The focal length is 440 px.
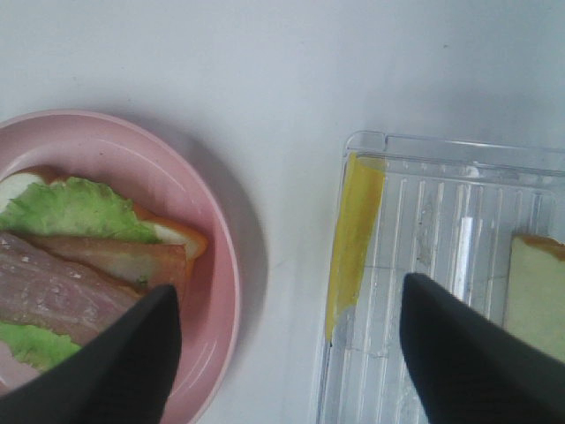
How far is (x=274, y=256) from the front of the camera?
10.84 inches

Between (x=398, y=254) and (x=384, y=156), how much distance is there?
0.075 m

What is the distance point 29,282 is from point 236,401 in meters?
0.142

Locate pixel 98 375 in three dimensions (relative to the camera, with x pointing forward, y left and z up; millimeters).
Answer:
(75, 31, -30)

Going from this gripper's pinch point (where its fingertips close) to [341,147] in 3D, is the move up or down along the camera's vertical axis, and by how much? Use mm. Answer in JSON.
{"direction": "up", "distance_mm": 61}

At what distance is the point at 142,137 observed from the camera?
249 millimetres

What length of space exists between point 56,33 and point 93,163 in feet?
0.289

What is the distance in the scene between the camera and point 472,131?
0.265m

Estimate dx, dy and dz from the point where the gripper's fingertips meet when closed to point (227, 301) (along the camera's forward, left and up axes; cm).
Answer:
(13.6, 3.2, -3.0)

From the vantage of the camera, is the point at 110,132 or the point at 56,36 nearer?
the point at 110,132

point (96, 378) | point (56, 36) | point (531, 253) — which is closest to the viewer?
point (96, 378)

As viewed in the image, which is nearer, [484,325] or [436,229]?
[484,325]

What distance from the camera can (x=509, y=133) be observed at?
0.263 m

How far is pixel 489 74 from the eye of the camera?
264 mm

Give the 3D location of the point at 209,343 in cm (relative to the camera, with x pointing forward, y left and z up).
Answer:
(26.9, 4.4, -9.0)

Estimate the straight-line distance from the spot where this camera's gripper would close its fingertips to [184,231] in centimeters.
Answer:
14.9

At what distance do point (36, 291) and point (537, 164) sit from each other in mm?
276

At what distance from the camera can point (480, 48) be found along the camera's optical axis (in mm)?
264

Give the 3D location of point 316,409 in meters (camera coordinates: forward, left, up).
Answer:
(0.274, -0.021, -0.132)

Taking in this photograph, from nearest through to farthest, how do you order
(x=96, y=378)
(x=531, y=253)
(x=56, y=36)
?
1. (x=96, y=378)
2. (x=531, y=253)
3. (x=56, y=36)

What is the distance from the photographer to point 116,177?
10.89 inches

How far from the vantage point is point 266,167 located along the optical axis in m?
0.275

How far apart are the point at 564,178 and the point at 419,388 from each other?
208mm

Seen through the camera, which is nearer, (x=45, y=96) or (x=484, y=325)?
(x=484, y=325)

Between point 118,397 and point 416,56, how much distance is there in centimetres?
24.8

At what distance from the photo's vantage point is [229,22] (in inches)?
10.85

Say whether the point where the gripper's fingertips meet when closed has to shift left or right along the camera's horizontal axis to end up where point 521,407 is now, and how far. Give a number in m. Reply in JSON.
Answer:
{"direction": "right", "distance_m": 0.035}
